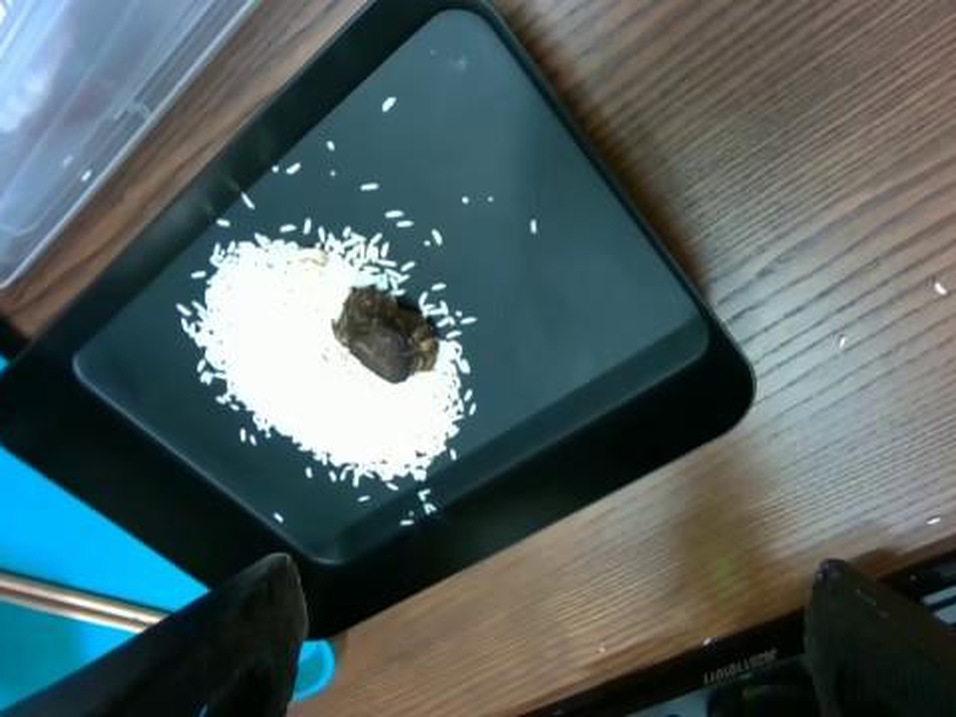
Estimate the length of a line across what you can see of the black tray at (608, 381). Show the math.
Actual span ≈ 20.0 cm
Edges: (199, 178), (545, 524)
Span in pixels = √((545 - 199)² + (524 - 178)²) = 489 px
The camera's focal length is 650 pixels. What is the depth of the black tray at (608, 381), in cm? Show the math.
Depth = focal length × actual span / span in pixels = 650 × 20.0 / 489 = 26.6 cm
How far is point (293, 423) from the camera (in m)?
0.306
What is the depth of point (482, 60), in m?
0.220
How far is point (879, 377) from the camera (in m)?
0.279
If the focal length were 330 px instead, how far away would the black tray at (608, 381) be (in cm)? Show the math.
Depth = focal length × actual span / span in pixels = 330 × 20.0 / 489 = 13.5 cm
